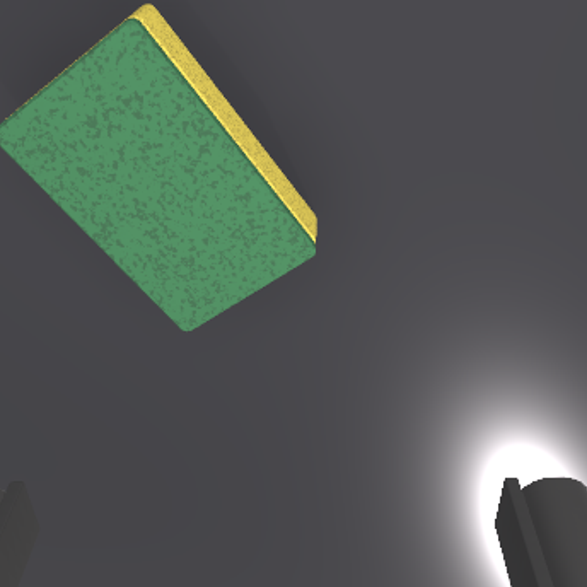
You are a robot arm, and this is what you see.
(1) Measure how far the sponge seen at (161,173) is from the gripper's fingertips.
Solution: About 0.165 m.
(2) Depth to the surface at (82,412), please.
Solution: About 0.350 m.
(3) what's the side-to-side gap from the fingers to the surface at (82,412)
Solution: 0.108 m left.
